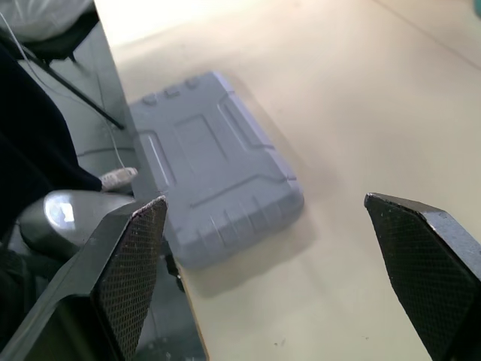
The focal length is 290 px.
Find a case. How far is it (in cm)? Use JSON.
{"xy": [210, 165], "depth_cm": 26.3}
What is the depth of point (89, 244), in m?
0.065
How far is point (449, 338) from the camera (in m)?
0.063
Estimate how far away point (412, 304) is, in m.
0.076
